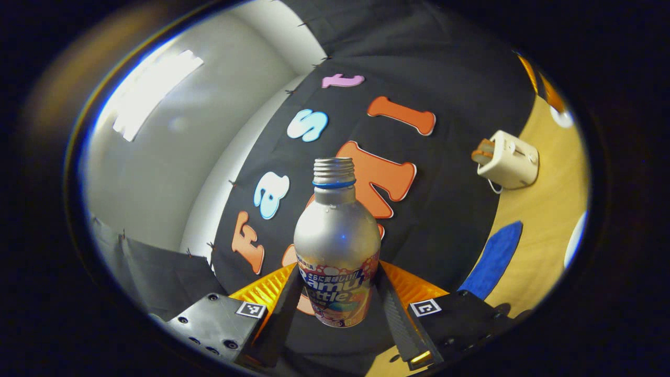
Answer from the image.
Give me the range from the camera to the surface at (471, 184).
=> The depth is 47.8 cm.
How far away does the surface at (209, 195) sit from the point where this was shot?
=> Somewhere near 158.1 cm.
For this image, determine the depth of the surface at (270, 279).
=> 9.8 cm or so.
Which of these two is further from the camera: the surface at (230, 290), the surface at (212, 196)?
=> The surface at (212, 196) is deeper.
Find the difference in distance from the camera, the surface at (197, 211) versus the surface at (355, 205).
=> I'd say 144.3 cm.
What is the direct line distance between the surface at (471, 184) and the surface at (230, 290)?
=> 140.8 cm or so.
